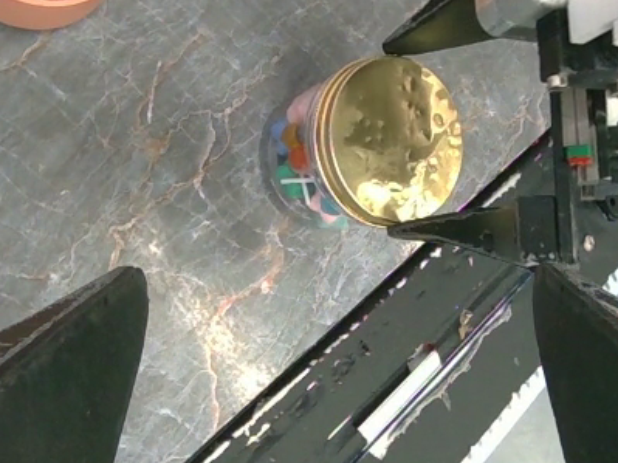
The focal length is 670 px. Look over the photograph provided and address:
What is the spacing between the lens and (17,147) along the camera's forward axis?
1.006 feet

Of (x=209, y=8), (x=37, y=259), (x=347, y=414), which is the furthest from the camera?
(x=347, y=414)

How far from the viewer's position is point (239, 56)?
362 millimetres

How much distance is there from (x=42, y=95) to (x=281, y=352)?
0.17 metres

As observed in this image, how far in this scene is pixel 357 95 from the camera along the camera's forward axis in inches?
12.16

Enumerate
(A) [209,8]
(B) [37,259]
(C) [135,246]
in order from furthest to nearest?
(A) [209,8], (C) [135,246], (B) [37,259]

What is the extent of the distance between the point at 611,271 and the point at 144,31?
371mm

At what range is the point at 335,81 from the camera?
314mm

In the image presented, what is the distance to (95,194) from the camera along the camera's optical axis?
32.1 cm

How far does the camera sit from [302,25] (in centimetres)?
38.2

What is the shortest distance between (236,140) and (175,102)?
3.7 cm

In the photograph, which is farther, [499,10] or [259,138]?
[259,138]

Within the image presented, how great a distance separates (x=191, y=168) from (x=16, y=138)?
82 millimetres

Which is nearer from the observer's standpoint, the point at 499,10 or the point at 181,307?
the point at 499,10

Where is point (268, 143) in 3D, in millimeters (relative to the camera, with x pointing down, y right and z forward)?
(-48, -22, 365)

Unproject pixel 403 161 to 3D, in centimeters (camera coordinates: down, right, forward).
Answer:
(-3.4, 4.6, 32.1)

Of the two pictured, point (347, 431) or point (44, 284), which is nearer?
point (44, 284)

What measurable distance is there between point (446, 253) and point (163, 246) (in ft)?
0.59

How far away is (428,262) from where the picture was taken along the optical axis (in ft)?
1.36

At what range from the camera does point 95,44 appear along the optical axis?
32.5cm

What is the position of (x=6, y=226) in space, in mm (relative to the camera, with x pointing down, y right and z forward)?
(-3, -133, 303)

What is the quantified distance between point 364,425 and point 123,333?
27.1 cm

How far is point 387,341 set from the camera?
39.6cm
